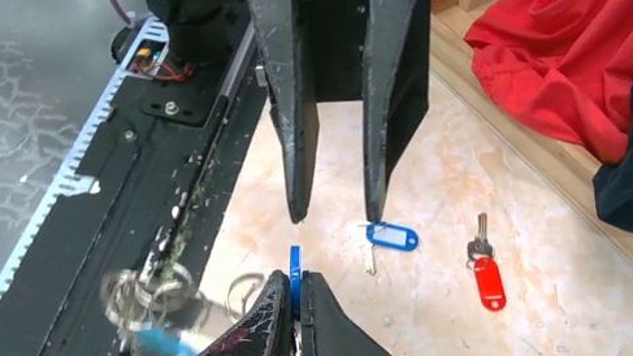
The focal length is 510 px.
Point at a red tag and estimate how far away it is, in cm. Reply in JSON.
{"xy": [489, 281], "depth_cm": 44.5}
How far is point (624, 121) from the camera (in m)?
0.443
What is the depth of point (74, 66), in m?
0.554
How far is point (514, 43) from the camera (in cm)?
51.5
